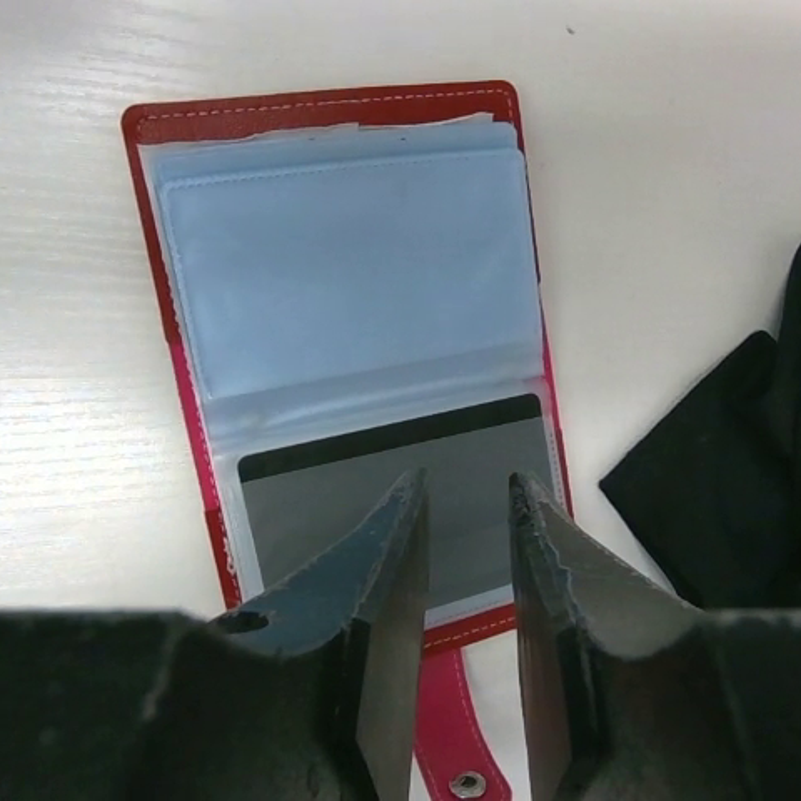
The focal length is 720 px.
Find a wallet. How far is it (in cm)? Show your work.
Pixel: (334, 201)
Endpoints: (178, 391), (546, 343)
Apparent span = sqrt((546 - 178)**2 + (391 - 343)**2) = 371 px
Real span ~ 10.0 cm
Depth = focal length * real span / apparent span = 720 * 10.0 / 371 = 19.4 cm
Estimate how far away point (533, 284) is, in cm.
20.5
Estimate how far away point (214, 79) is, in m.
0.181
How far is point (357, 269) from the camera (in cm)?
18.8
